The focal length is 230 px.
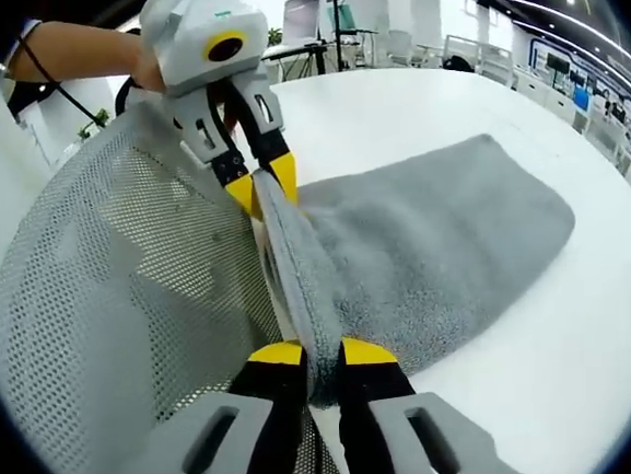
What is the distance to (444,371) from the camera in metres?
0.123

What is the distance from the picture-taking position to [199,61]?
0.285ft

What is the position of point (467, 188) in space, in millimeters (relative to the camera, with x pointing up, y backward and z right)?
(52, -207, 164)

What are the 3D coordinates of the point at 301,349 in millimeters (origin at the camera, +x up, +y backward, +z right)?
(-49, -93, -6)

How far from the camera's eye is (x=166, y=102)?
0.374 feet

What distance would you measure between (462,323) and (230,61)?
225mm

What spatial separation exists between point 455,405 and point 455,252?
12.1 centimetres

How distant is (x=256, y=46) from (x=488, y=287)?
9.18 inches

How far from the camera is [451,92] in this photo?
482mm

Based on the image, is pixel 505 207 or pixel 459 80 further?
pixel 459 80

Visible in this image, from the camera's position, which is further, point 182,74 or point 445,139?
point 445,139

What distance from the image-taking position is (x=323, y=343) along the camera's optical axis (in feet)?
0.317

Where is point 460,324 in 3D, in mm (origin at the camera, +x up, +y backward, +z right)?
(-60, -129, 101)

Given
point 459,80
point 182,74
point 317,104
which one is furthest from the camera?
point 459,80

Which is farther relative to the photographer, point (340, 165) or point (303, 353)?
point (340, 165)

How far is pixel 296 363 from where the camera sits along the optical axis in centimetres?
8.2

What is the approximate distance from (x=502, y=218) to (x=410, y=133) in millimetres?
207

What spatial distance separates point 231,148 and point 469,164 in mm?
258

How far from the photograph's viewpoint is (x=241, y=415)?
0.160 ft

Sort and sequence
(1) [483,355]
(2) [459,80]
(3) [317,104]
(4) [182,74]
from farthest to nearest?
1. (2) [459,80]
2. (3) [317,104]
3. (1) [483,355]
4. (4) [182,74]

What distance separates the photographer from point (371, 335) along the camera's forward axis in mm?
128

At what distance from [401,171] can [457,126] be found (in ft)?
0.823

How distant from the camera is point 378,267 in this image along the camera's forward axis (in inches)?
6.29
